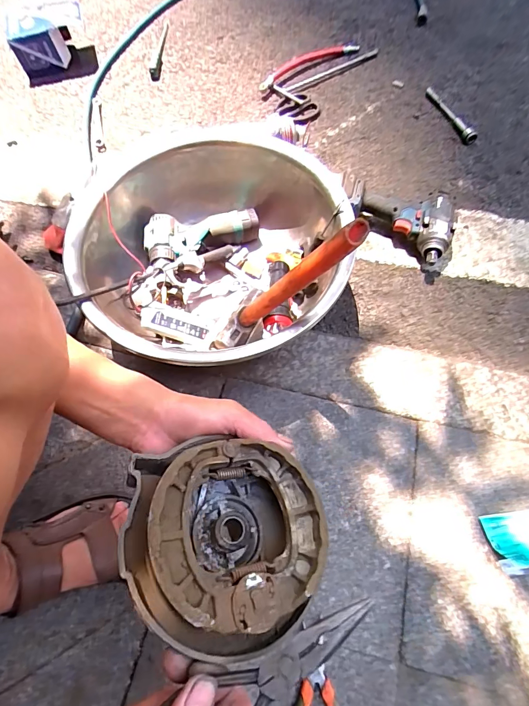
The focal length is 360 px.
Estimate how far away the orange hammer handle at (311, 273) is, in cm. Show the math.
Edge pixels: (238, 321), (368, 224)
Real span: about 20.4 cm
Span in the image = sqrt((368 - 238)^2 + (321 - 224)^2) = 162 px
Depth = focal length * real span / span in the image = 360 * 20.4 / 162 = 45.3 cm
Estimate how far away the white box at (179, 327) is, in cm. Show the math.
Edge pixels: (140, 313), (208, 334)
Real span: about 11.3 cm
Span in the image = sqrt((208 - 140)^2 + (334 - 313)^2) = 71 px
Depth = focal length * real span / span in the image = 360 * 11.3 / 71 = 57.3 cm
